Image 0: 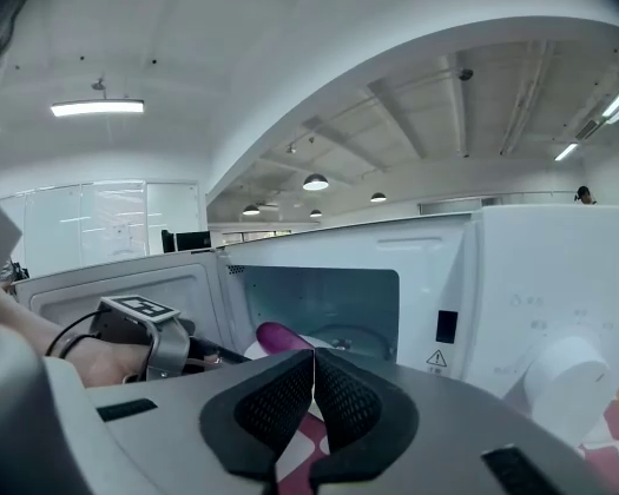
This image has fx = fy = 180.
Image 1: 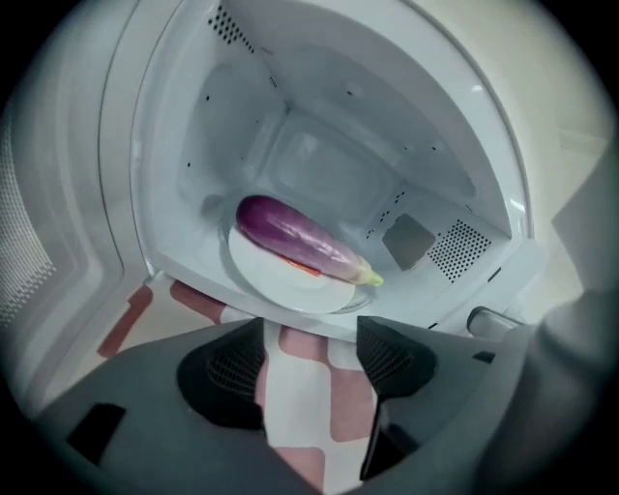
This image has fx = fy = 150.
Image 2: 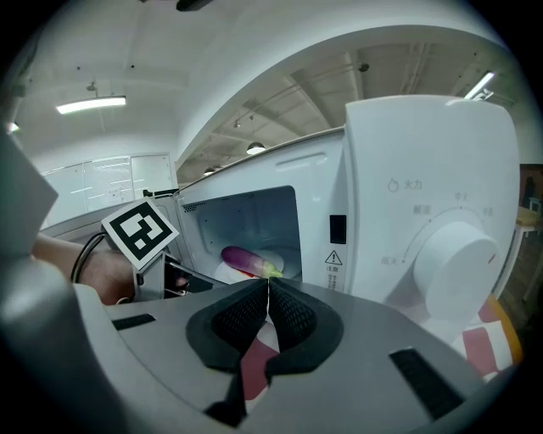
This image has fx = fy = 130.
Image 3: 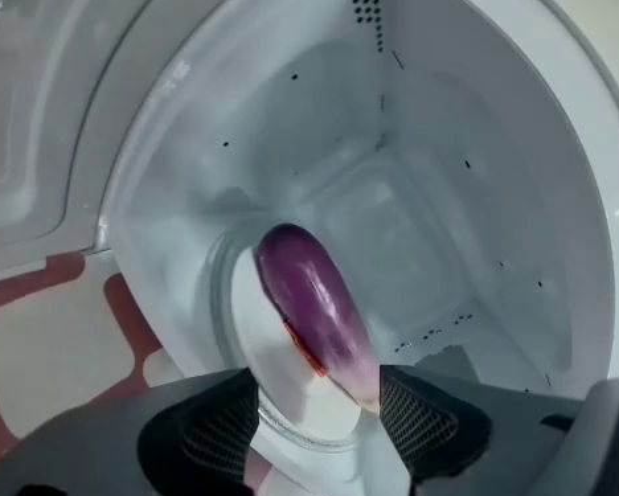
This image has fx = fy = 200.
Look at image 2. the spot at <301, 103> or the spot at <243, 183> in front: The spot at <243, 183>.
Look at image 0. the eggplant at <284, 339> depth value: 0.23 meters.
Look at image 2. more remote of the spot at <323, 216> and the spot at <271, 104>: The spot at <271, 104>.
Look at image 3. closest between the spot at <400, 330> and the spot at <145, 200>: The spot at <145, 200>.
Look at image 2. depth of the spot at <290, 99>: 3.01 meters.
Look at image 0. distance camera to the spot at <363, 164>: 5.67 meters.
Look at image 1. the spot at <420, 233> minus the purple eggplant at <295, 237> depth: 0.07 meters.
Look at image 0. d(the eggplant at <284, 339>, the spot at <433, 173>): 7.00 meters.
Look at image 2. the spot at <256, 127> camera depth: 4.36 meters.
